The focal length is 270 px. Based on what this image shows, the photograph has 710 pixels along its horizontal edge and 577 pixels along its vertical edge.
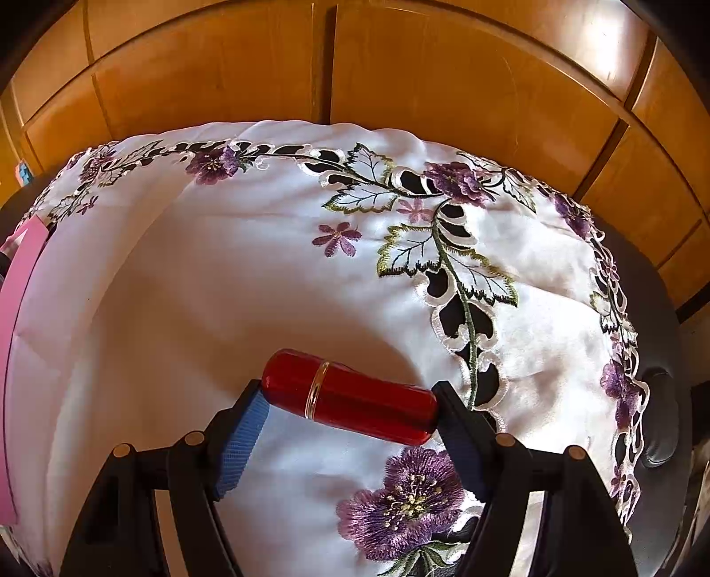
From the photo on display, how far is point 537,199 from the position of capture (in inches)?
8.09

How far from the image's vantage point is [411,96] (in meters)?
0.231

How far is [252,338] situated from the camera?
12.6 centimetres

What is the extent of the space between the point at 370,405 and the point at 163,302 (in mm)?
123

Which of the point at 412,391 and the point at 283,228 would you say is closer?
the point at 412,391

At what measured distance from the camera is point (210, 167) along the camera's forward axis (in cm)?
18.3

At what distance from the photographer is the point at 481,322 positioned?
141 mm

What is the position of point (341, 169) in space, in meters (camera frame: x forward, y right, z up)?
(0.189, -0.005, 0.107)

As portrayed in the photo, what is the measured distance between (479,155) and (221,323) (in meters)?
0.339

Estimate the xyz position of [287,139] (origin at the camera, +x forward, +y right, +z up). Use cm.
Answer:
(21.0, -5.6, 15.6)

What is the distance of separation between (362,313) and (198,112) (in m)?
0.363

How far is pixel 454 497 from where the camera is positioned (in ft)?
0.314

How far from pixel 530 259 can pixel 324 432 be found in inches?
7.11

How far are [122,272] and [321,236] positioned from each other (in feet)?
0.444

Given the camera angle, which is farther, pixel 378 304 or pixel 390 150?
pixel 390 150

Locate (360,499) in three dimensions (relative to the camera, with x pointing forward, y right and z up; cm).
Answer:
(9.6, 0.5, -8.0)

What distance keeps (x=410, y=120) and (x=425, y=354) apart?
0.278 meters

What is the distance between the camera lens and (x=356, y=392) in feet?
0.323

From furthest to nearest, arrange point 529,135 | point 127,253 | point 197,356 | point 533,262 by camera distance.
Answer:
point 529,135 > point 533,262 > point 127,253 > point 197,356

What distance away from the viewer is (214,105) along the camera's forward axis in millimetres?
250

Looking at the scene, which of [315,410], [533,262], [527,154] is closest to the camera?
[315,410]

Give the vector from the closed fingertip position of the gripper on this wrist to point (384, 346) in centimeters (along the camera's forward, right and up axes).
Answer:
(0.2, 1.6, 1.9)

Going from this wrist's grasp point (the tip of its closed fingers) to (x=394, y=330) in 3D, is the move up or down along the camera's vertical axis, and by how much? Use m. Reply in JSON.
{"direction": "up", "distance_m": 0.026}

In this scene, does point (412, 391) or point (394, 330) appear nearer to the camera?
point (412, 391)

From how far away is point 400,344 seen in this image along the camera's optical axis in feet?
0.433

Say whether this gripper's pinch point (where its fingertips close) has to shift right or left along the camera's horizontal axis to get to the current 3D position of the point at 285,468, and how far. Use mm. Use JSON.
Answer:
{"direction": "left", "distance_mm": 28}

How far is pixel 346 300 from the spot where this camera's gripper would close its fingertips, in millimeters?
43
